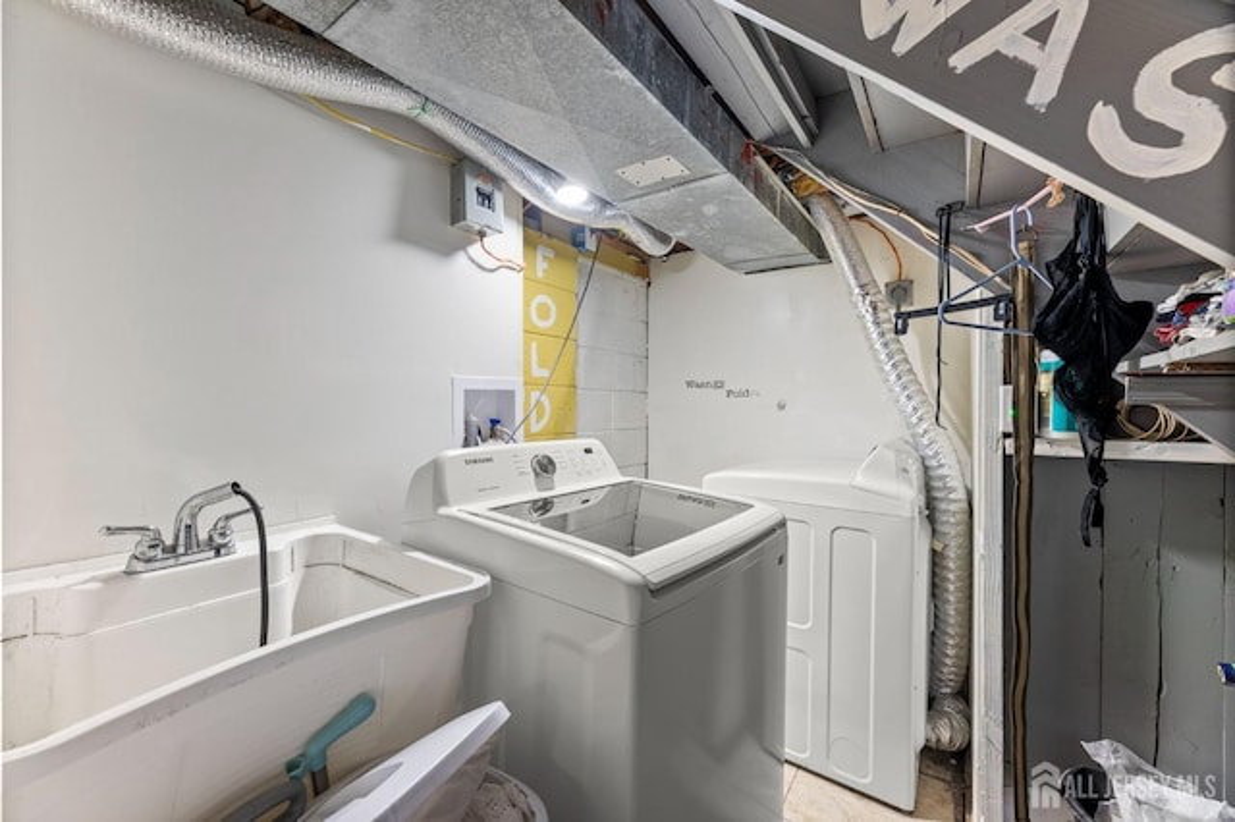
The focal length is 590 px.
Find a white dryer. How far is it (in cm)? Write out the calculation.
Position in the image: (853, 614)
Edges: (838, 460), (873, 795)
Size in pixels = √((873 − 838)² + (795 − 460)²) = 337 px
Actual size ≈ 86.1 cm
Depth = focal length × actual size ÷ size in pixels = 590 × 86.1 ÷ 337 = 150.7 cm
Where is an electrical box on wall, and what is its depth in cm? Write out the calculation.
Position in the image: (475, 199)
Edges: (466, 161), (483, 232)
Size in pixels = √((483 − 466)² + (232 − 161)²) = 73 px
Actual size ≈ 18.9 cm
Depth = focal length × actual size ÷ size in pixels = 590 × 18.9 ÷ 73 = 152.8 cm
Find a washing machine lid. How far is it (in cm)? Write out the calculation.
Position in the image: (635, 525)
Edges: (466, 510), (770, 529)
Size in pixels = √((770 − 466)² + (529 − 510)²) = 305 px
Actual size ≈ 65.3 cm
Depth = focal length × actual size ÷ size in pixels = 590 × 65.3 ÷ 305 = 126.3 cm
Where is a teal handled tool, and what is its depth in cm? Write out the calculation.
Position in the image: (325, 741)
Edges: (296, 780), (367, 695)
Size in pixels = √((367 − 296)² + (780 − 695)²) = 111 px
Actual size ≈ 15.0 cm
Depth = focal length × actual size ÷ size in pixels = 590 × 15.0 ÷ 111 = 79.7 cm
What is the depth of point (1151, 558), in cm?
121.4
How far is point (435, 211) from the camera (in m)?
1.509
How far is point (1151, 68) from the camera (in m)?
0.545
